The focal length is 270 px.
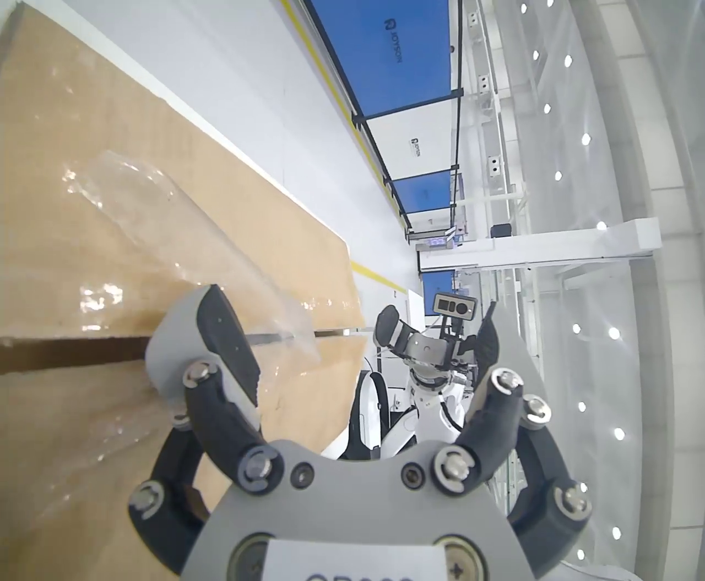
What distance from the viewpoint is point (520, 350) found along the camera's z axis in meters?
0.093

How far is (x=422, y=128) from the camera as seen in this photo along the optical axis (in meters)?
2.698

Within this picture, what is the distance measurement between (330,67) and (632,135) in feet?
15.230

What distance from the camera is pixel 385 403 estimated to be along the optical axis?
2.026 m

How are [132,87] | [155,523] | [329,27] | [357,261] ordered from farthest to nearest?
[357,261] → [329,27] → [132,87] → [155,523]

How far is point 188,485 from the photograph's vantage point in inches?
2.76

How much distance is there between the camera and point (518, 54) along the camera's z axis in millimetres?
4829

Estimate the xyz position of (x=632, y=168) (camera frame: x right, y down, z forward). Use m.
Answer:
(4.211, -1.896, 3.669)

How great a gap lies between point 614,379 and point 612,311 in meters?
1.260

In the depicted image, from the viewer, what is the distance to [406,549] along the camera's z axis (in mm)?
46

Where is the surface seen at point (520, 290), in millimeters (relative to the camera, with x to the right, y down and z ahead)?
(3840, -16, 6162)

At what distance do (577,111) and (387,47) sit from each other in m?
4.607

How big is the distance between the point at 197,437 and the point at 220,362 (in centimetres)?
2.3

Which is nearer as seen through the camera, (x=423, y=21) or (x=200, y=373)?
(x=200, y=373)

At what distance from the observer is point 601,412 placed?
15.242 feet

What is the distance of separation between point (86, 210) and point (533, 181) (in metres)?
6.695

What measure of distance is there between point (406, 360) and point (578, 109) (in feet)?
21.143

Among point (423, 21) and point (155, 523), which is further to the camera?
point (423, 21)

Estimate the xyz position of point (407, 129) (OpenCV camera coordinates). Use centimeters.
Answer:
(51.8, -171.7, 273.7)

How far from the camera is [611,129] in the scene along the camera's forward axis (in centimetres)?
385.3

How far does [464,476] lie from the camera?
56 mm

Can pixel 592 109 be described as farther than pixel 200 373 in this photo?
Yes

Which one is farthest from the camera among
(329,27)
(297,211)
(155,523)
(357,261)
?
(357,261)
